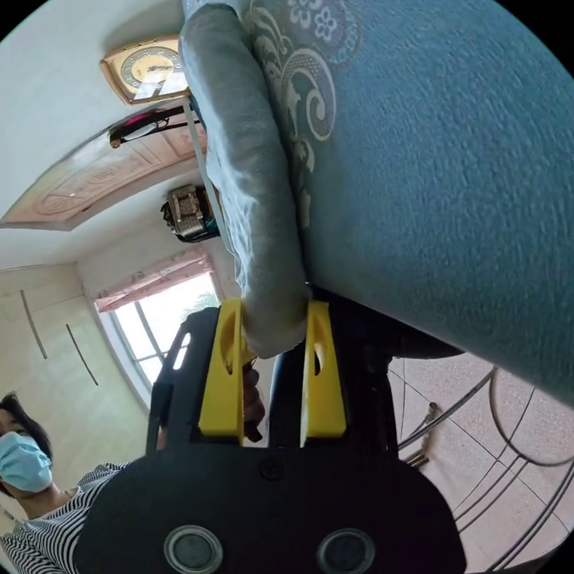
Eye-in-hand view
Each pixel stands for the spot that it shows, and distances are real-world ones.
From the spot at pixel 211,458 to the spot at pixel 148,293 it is 4.00 m.
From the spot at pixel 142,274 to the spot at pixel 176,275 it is 0.65 m.
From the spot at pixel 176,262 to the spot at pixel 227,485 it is 3.72 m.
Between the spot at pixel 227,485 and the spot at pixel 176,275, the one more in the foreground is the spot at pixel 227,485.
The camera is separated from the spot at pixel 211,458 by 0.04 m.
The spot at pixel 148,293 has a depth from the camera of 3.23 m.
